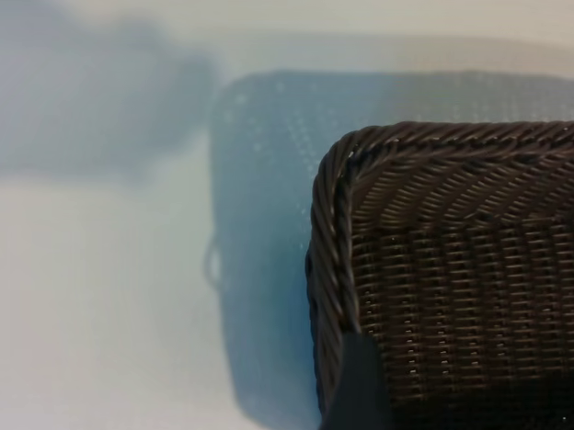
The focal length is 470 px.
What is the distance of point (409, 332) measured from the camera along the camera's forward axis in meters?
0.38

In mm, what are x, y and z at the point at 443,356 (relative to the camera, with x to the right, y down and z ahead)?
(123, 110, 375)

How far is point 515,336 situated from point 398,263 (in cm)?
11.3

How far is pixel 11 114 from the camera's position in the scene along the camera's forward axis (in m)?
0.36

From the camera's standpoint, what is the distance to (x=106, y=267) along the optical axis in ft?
1.16

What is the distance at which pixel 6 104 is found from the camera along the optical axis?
36.3 cm

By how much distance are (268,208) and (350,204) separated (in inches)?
4.97

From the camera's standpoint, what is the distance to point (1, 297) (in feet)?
1.10

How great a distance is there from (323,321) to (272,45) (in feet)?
0.85

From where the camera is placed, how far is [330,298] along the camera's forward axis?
256 mm

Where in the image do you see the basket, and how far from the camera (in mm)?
(434, 273), 387 mm

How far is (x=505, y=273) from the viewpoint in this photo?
39.6cm

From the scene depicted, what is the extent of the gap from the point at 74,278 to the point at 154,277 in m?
0.05

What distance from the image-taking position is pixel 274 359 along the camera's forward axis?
1.193 ft

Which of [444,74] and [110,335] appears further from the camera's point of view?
[444,74]

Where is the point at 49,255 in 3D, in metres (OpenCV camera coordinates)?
(-0.171, 0.029, 0.347)
